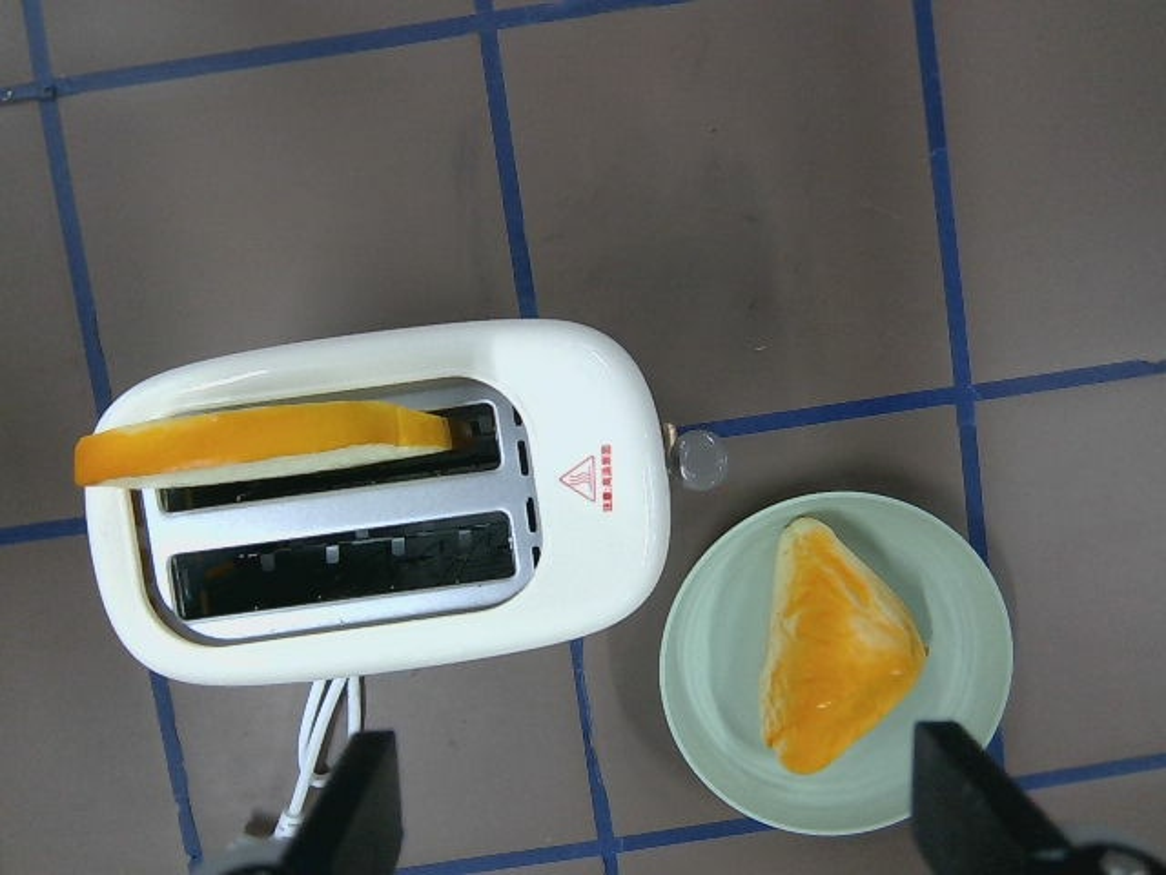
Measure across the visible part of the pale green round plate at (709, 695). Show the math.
Actual span ≈ 19.8 cm
Edge pixels: (701, 779), (964, 540)
Span in pixels = √((964 − 701)² + (779 − 540)²) = 355 px
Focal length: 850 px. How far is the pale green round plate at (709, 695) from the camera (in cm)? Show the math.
Distance = focal length × actual span ÷ span in pixels = 850 × 19.8 ÷ 355 = 47.4 cm
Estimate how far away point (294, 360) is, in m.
0.319
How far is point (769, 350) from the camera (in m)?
0.478
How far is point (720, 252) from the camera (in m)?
0.472
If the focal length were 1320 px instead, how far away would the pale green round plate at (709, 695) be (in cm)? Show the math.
Distance = focal length × actual span ÷ span in pixels = 1320 × 19.8 ÷ 355 = 73.6 cm
